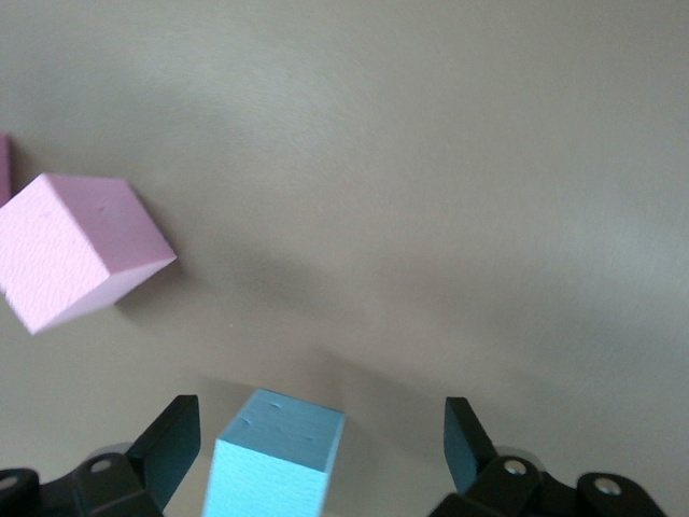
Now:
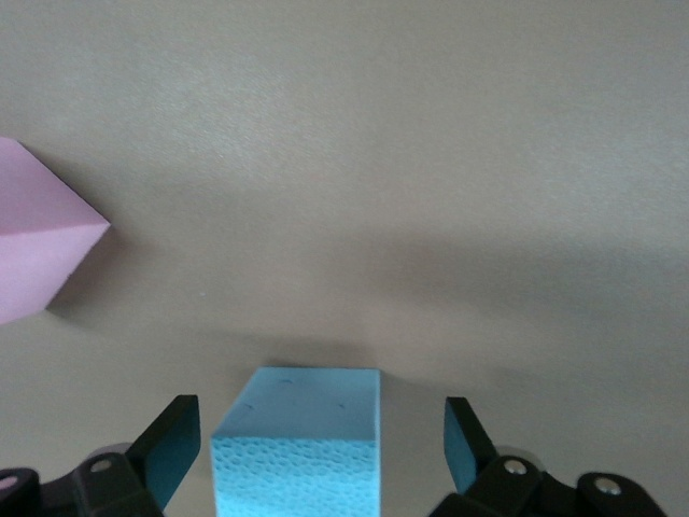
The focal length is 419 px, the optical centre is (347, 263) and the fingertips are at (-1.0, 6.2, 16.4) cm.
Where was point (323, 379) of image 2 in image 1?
[301, 412]
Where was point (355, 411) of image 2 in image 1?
[318, 445]
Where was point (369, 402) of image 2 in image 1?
[329, 439]
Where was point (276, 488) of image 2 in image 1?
[256, 499]
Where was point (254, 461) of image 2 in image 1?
[244, 472]
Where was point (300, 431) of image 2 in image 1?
[279, 452]
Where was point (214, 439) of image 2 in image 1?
[217, 446]
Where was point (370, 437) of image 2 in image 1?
[323, 470]
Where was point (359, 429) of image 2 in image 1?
[317, 461]
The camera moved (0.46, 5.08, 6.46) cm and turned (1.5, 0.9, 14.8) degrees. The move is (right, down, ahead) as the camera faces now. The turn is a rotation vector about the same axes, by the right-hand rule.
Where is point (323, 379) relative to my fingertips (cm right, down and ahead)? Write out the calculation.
Match in image 1: (301, 412)
Lens distortion: small
With the camera's turn undone = (301, 412) rotated by (-1.5, -0.9, -14.8) degrees = (335, 432)
Parallax in y = 432 - 379 = 53 px
Pixels from centre = 432 - 263 = 169 px
Depth = (focal length * move down - pixels from centre * move ahead) / parallax = (419 * 5.08 - 169 * 6.46) / 53 = (2128.52 - 1091.74) / 53 = 1036.78 / 53 = 19.6 cm
Right of the camera = (x - centre x) * depth / focal length = (323 - 347) * 19.6 / 419 = -1.1 cm
Down from the camera = (y - centre y) * depth / focal length = (379 - 263) * 19.6 / 419 = 5.4 cm
From the fingertips = (right, down, depth) - fingertips = (-1.1, 5.4, 19.6) - (-1.0, 6.2, 16.4) = (-0.1, -0.8, 3.2) cm
Between the fingers? no
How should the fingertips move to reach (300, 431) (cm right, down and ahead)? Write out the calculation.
Match in image 1: (279, 452)
Lens distortion: small
With the camera's turn undone = (279, 452) rotated by (-1.5, -0.9, -14.8) degrees = (324, 478)
Parallax in y = 478 - 431 = 47 px
Pixels from centre = 478 - 263 = 215 px
Depth = (focal length * move down - pixels from centre * move ahead) / parallax = (419 * 5.08 - 215 * 6.46) / 47 = (2128.52 - 1388.9) / 47 = 739.62 / 47 = 15.7 cm
Right of the camera = (x - centre x) * depth / focal length = (300 - 347) * 15.7 / 419 = -1.8 cm
Down from the camera = (y - centre y) * depth / focal length = (431 - 263) * 15.7 / 419 = 6.3 cm
From the fingertips = (right, down, depth) - fingertips = (-1.8, 6.3, 15.7) - (-1.0, 6.2, 16.4) = (-0.8, 0.1, -0.7) cm
Between the fingers? yes
